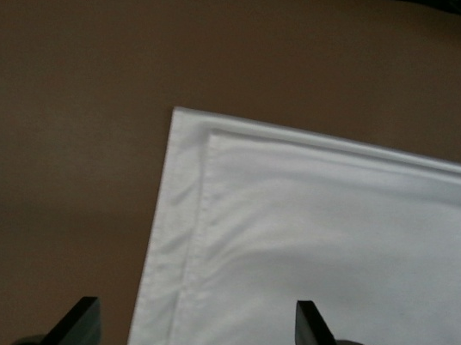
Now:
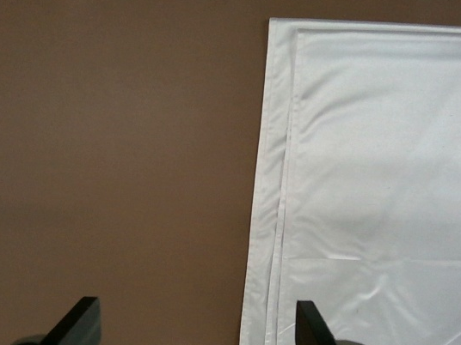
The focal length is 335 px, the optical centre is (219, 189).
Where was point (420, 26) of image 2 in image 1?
[379, 148]
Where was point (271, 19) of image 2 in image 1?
[176, 108]
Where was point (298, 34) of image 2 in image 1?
[209, 135]
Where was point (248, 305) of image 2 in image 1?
out of view
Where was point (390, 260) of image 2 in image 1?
out of view
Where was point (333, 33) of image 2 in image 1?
[259, 141]
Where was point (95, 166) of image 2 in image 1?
out of view
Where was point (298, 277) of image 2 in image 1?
out of view
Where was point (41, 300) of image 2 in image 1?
out of view
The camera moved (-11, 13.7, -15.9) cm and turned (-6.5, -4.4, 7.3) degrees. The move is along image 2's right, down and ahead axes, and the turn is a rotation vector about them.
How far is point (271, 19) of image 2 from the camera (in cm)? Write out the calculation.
Same point in image 1: (176, 108)
Lens distortion: small
With the camera's turn undone = (176, 108) rotated by (6.5, 4.4, -7.3) degrees = (188, 72)
Parallax in x = 188 - 271 = -83 px
Pixels from centre = 188 - 219 = -31 px
Depth = (focal length × move right - pixels from centre × move ahead) / parallax = (335 × (-11) - (-31) × (-15.9)) / (-83) = (-3685 - 492.9) / (-83) = -4177.9 / (-83) = 50.3 cm
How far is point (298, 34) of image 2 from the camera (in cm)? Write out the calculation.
Same point in image 1: (209, 135)
Lens distortion: small
With the camera's turn undone = (209, 135) rotated by (6.5, 4.4, -7.3) degrees = (225, 95)
Parallax in x = 225 - 298 = -73 px
Pixels from centre = 225 - 219 = 6 px
Depth = (focal length × move right - pixels from centre × move ahead) / parallax = (335 × (-11) - 6 × (-15.9)) / (-73) = (-3685 - (-95.4)) / (-73) = -3589.6 / (-73) = 49.2 cm
